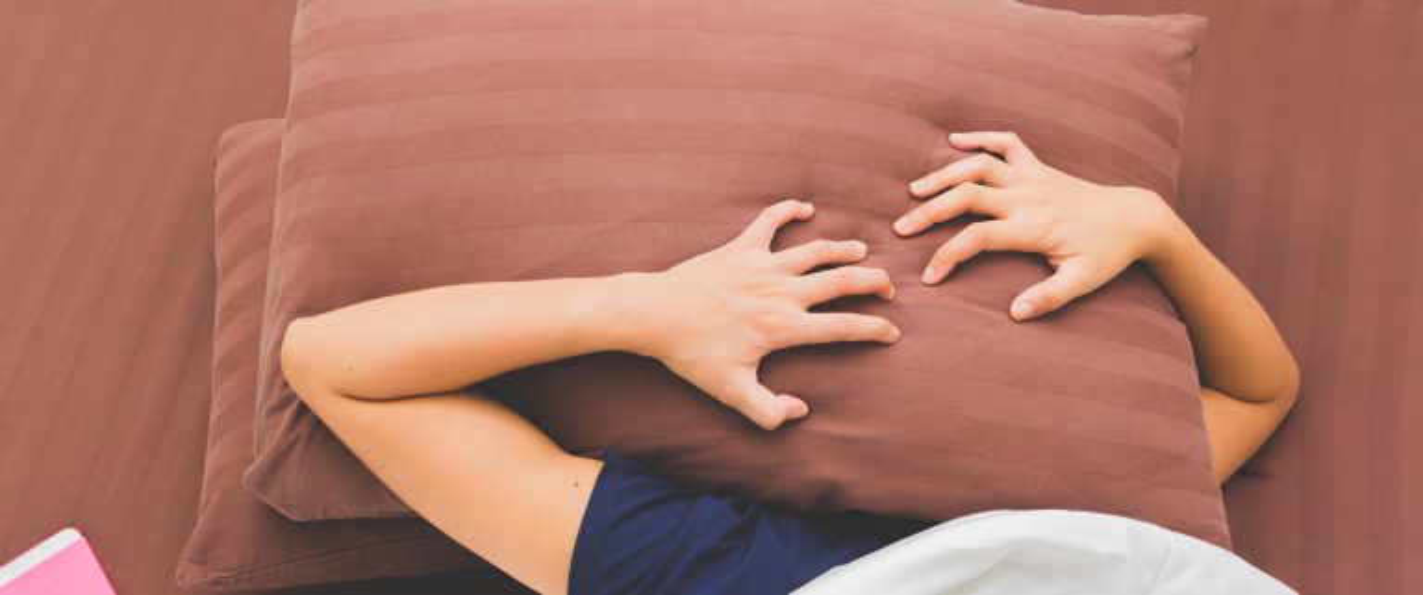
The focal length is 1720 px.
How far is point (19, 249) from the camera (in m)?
1.503
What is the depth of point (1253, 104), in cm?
151.5
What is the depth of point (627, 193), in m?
1.190
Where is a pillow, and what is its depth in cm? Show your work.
Pixel: (223, 499)
Edge pixels: (223, 136), (304, 581)
Size in pixels = sqrt((304 - 223)^2 + (581 - 136)^2) = 452 px
Physical size: about 35.0 cm
Distance = focal length * physical size / size in pixels = 1720 * 35.0 / 452 = 133.2 cm
